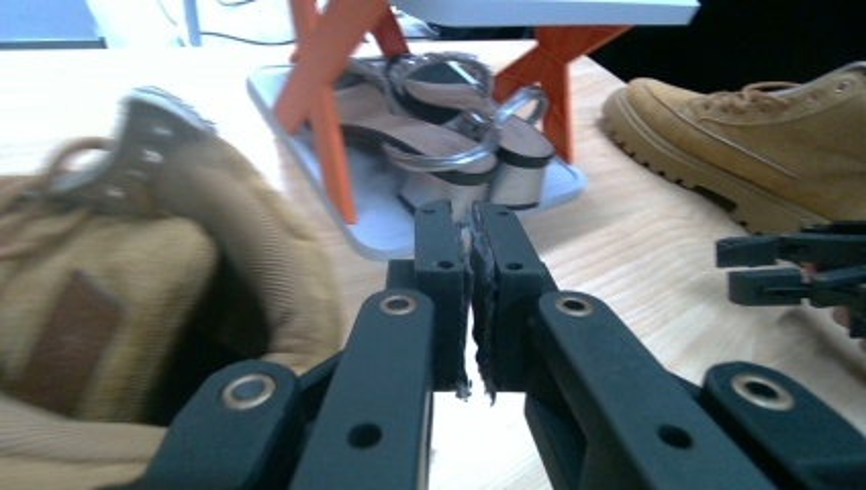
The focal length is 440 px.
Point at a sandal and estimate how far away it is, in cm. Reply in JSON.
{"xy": [440, 84], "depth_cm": 45.5}
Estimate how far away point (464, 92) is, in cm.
44.5
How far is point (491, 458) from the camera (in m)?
0.229
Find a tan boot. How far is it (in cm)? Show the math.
Pixel: (762, 145)
Endpoints: (734, 93), (744, 225)
Apparent size = sqrt((744 - 734)**2 + (225 - 93)**2) = 132 px
Real size ~ 13.1 cm
Distance from the camera = focal length * real size / apparent size = 440 * 13.1 / 132 = 43.7 cm
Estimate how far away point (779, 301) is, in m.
0.292
